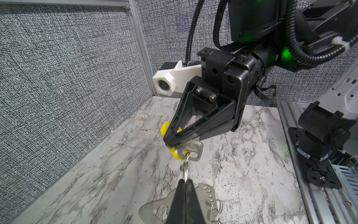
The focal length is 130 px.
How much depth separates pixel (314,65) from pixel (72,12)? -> 29.9 cm
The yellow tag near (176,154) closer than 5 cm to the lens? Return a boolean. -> false
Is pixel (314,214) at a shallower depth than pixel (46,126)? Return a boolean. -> true
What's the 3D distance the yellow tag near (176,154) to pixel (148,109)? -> 61.9 cm
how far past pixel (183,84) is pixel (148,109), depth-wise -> 51.7 cm
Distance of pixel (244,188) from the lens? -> 33.4 cm
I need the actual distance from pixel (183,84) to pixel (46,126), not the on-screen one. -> 52.7 cm
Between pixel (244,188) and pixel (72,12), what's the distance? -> 78.3 cm
